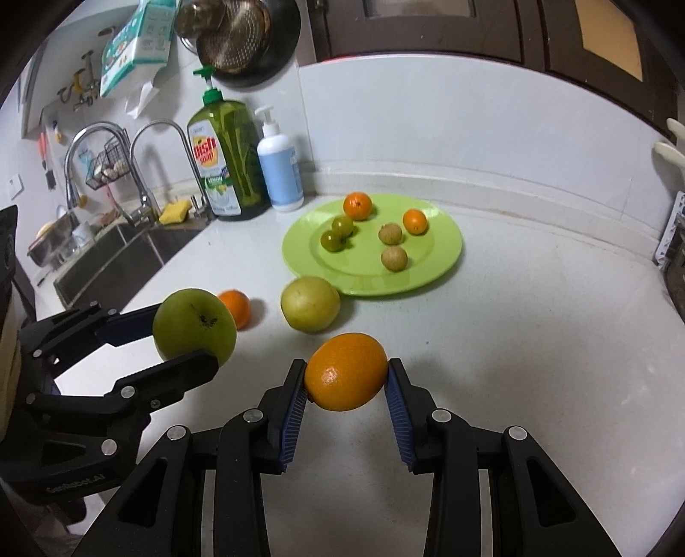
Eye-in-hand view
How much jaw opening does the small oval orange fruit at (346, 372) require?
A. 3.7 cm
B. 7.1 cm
A. 3.7 cm
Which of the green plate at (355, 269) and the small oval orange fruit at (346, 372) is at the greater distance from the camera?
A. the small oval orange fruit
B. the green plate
B. the green plate
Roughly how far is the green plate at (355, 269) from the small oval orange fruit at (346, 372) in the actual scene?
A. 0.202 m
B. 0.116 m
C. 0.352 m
A. 0.202 m
